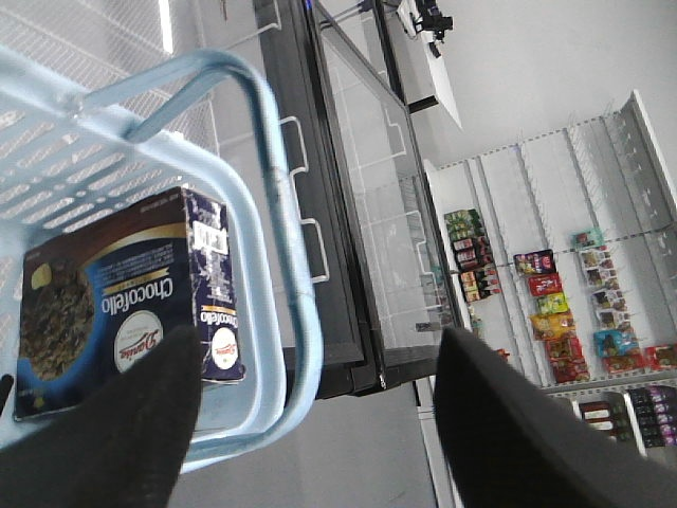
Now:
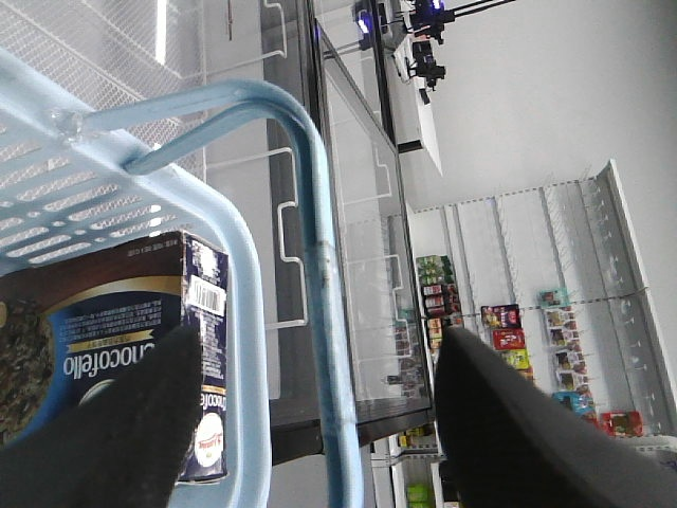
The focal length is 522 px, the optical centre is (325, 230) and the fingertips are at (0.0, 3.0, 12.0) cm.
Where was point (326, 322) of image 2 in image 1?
[281, 226]
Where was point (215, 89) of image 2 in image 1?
[181, 60]
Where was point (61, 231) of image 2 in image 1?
[85, 200]
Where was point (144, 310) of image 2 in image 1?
[159, 253]
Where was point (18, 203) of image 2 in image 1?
[45, 178]
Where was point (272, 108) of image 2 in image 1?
[229, 70]
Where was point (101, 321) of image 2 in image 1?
[126, 266]
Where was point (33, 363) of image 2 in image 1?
[77, 307]
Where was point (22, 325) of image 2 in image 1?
[64, 279]
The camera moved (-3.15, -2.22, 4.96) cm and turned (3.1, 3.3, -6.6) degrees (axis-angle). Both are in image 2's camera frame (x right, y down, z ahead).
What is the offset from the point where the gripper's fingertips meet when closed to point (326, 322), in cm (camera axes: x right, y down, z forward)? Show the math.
Match in image 1: (281, 226)
Lens distortion: small
Without the rotation = (281, 226) rotated by (-3.1, -3.3, 6.6) degrees = (250, 247)
Parallax in x = 250 − 326 = -76 px
Pixels from centre = 250 − 325 = -75 px
Depth = (focal length × move right − pixels from centre × move ahead) ÷ parallax = (522 × (-3.15) − (-75) × 4.96) ÷ (-76) = (-1644.3 − (-372)) ÷ (-76) = -1272.3 ÷ (-76) = 16.7 cm
Right of the camera = (x − centre x) × depth ÷ focal length = (326 − 325) × 16.7 ÷ 522 = 0.0 cm
Down from the camera = (y − centre y) × depth ÷ focal length = (322 − 230) × 16.7 ÷ 522 = 2.9 cm
Offset = (right, down, depth) − fingertips = (0.0, 2.9, 16.7) − (0.0, 3.0, 12.0) = (0.0, -0.1, 4.7) cm
Between the fingers? no
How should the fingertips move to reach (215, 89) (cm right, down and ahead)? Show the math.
Match in image 1: (181, 60)
Lens distortion: small
Without the rotation = (181, 60) rotated by (-3.1, -3.3, 6.6) degrees = (170, 71)
Parallax in x = 170 − 215 = -45 px
Pixels from centre = 170 − 325 = -155 px
Depth = (focal length × move right − pixels from centre × move ahead) ÷ parallax = (522 × (-3.15) − (-155) × 4.96) ÷ (-45) = (-1644.3 − (-768.8)) ÷ (-45) = -875.5 ÷ (-45) = 19.5 cm
Right of the camera = (x − centre x) × depth ÷ focal length = (215 − 325) × 19.5 ÷ 522 = -4.1 cm
Down from the camera = (y − centre y) × depth ÷ focal length = (89 − 230) × 19.5 ÷ 522 = -5.3 cm
Offset = (right, down, depth) − fingertips = (-4.1, -5.3, 19.5) − (0.0, 3.0, 12.0) = (-4.1, -8.3, 7.5) cm
Between the fingers? no
